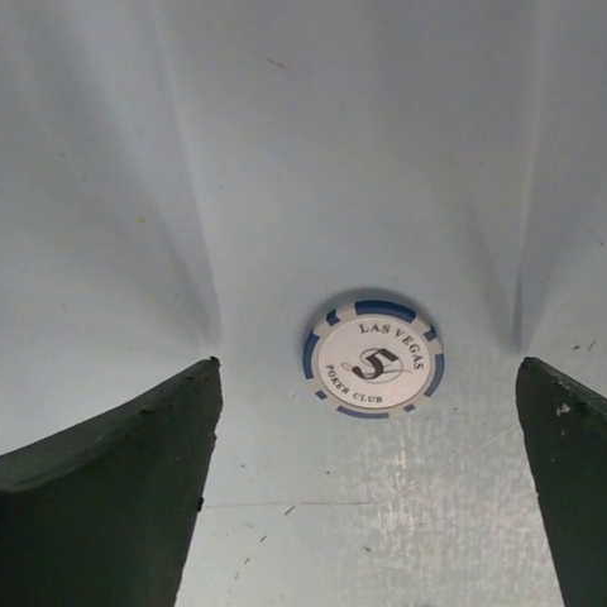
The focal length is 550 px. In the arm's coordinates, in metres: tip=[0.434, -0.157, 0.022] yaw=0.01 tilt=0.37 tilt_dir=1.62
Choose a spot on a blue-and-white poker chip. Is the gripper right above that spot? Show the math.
Blue-and-white poker chip: pixel (373, 361)
Where the gripper would land: (366, 359)
Gap right in the picture ≈ 0.002 m
Gap up in the picture ≈ -0.001 m
Picture right, in the arm's axes = (cos(yaw), sin(yaw)) = (cos(0.01), sin(0.01)) = (1.000, 0.010)
Picture up, in the arm's axes = (-sin(yaw), cos(yaw)) = (-0.010, 1.000)
Move = gap right · picture right + gap up · picture up = 0.002 · (1.000, 0.010) + (-0.001) · (-0.010, 1.000) = (0.002, -0.001) m
New position = tip + move = (0.434, -0.157) + (0.002, -0.001) = (0.436, -0.158) m
Length of the move = √(0.002² + (-0.001)²) = 0.002 m
Lined up (within 0.02 m)? 0.002 < 0.02, so yes
